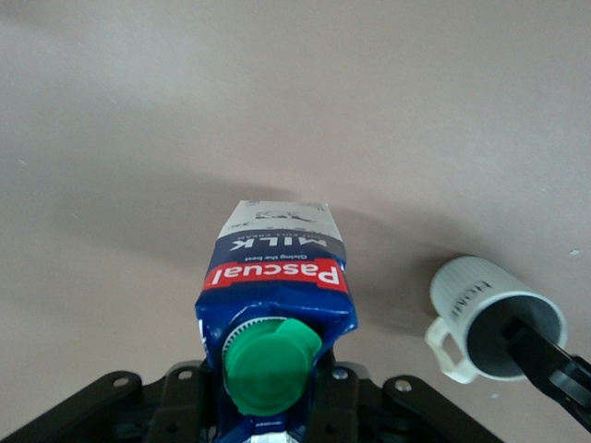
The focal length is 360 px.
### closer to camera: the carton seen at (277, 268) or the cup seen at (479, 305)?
Closer: the carton

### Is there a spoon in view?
No, there isn't.

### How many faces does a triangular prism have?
A triangular prism has five faces.

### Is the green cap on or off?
It is on.

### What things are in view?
A blue milk carton with a green cap, a white mug and black gripper parts are in view.

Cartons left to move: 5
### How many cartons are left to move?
There are 5 cartons left to move.

